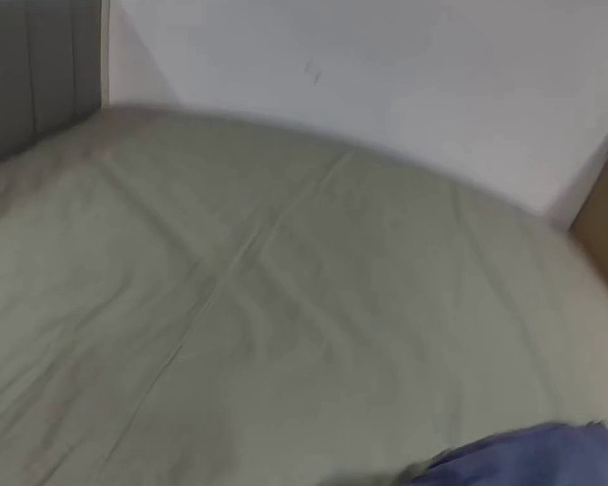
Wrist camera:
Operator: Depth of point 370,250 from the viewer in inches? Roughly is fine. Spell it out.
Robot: twenty inches
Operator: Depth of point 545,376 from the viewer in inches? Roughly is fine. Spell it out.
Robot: fifteen inches
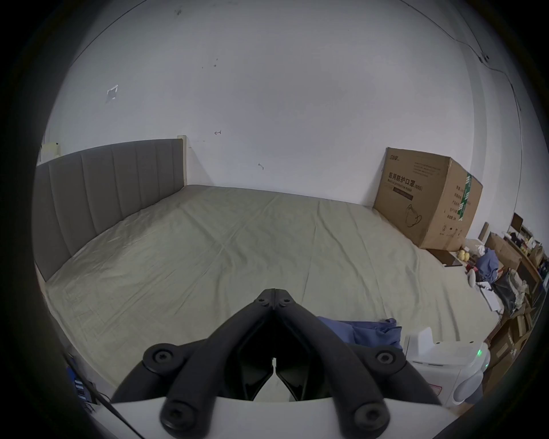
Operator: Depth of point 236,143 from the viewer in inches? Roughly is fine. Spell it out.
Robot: forty inches
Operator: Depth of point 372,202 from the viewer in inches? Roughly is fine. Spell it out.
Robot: forty-five inches
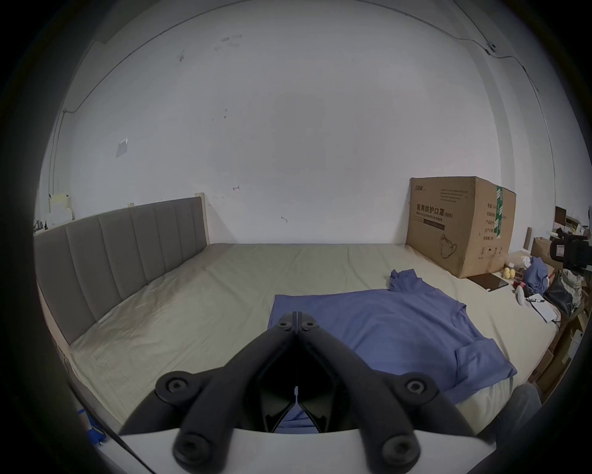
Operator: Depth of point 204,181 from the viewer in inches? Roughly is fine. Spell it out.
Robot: forty-four inches
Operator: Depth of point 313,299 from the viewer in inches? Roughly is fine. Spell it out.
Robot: twenty-two inches
